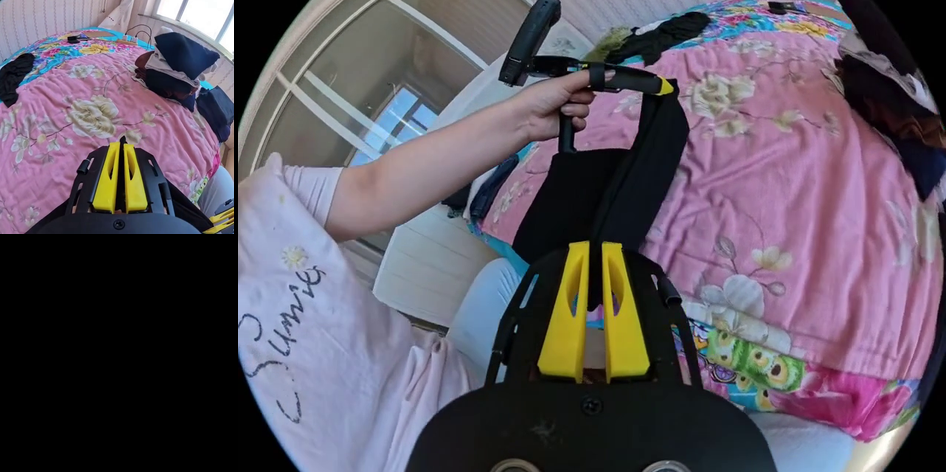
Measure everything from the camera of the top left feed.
Measured from the camera, the closer of the spot at <78, 124> and the spot at <171, 168> is the spot at <171, 168>.
The spot at <160, 160> has a depth from the camera of 253 mm.
The distance between the lens and the spot at <92, 175> is 72 mm.
The distance from the spot at <61, 91> to the spot at <133, 104> is 273 mm.
From the lens, the spot at <61, 91> is about 369 mm away.
The spot at <54, 128> is at a depth of 290 mm.
